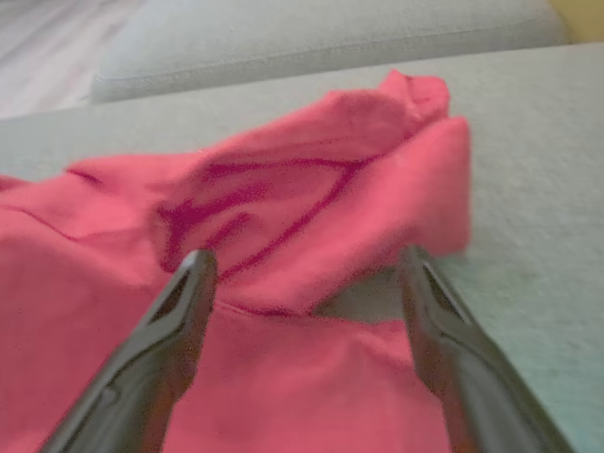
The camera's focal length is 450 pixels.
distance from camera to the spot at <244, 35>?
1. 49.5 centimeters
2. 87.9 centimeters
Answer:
1. 49.5 centimeters
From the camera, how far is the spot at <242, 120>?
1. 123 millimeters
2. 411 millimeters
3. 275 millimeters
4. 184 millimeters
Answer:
3. 275 millimeters
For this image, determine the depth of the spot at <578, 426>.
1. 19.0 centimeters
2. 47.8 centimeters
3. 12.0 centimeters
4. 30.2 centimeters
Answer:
3. 12.0 centimeters
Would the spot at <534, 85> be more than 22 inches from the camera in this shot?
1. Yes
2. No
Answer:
2. No
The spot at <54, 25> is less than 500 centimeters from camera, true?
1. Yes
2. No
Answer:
1. Yes
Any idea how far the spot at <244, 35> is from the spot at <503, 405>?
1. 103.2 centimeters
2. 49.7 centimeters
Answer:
2. 49.7 centimeters
